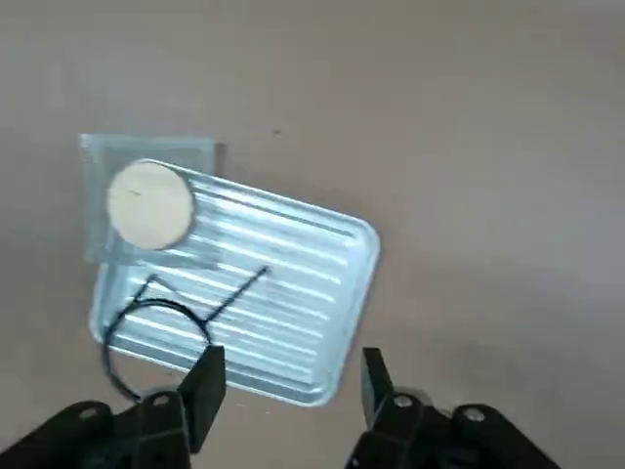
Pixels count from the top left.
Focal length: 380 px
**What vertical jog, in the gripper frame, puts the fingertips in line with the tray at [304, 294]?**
Down: 3.2 cm.

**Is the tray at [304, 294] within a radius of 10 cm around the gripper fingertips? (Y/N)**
N.

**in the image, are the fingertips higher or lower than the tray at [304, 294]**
Lower.

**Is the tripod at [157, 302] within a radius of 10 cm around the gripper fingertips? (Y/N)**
N.

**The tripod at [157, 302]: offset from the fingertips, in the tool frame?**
Left: 15.5 cm, down: 4.2 cm, forward: 22.2 cm.

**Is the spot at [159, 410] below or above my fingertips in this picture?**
Below.

